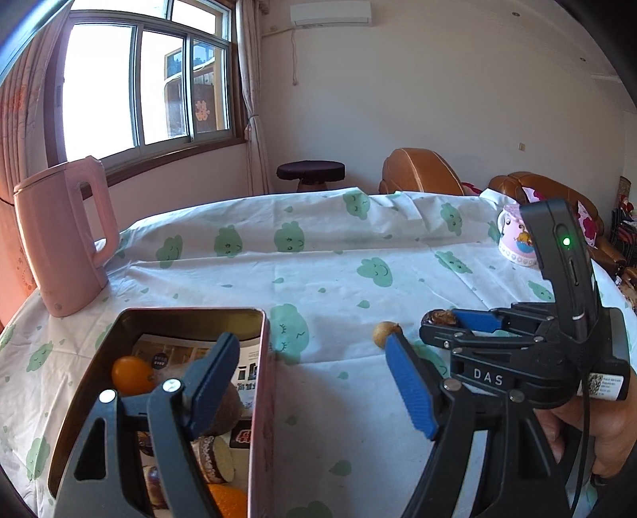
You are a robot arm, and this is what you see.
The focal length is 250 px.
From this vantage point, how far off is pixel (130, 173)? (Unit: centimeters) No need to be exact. 92 cm
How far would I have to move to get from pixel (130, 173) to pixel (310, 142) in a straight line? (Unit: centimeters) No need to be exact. 177 cm
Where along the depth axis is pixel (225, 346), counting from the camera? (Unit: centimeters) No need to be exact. 10 cm
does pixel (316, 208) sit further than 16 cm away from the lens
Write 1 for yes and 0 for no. 1
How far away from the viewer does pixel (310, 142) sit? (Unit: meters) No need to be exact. 2.20 m
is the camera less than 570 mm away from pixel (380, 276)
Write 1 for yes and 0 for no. 1
